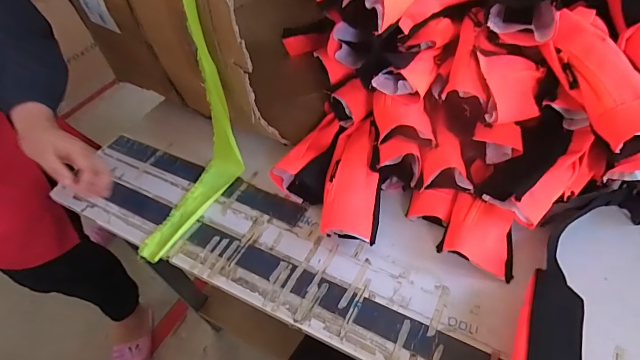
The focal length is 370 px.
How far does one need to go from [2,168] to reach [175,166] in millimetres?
350

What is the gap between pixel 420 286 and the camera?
1.650 feet

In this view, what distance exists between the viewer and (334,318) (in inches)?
19.36

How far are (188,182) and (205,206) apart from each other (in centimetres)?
7.7

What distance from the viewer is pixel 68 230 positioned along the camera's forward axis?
3.036 feet

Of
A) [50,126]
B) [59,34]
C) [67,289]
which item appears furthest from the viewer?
[59,34]

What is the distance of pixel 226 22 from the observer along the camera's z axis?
18.48 inches

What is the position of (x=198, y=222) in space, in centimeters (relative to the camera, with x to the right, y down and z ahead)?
(-19.4, 7.0, 62.6)

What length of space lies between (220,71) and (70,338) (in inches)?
48.36

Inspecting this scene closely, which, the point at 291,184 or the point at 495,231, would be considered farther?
the point at 291,184

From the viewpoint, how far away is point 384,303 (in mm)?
496

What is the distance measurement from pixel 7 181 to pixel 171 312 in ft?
2.289

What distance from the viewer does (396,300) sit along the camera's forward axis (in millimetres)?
496

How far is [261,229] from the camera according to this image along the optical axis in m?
0.601

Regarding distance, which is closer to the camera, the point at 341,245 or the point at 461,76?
the point at 461,76

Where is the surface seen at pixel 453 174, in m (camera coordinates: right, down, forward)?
(0.189, -0.008, 0.508)

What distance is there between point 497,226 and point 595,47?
0.841 feet

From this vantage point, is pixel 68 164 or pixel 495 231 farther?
pixel 68 164

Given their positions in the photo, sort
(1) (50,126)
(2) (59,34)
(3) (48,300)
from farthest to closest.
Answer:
(2) (59,34), (3) (48,300), (1) (50,126)

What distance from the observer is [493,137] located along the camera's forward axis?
52.8 cm

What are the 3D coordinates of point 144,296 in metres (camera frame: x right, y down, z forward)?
(-0.597, 0.402, 1.336)

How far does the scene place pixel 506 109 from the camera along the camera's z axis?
1.532ft

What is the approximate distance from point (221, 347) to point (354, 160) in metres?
0.954
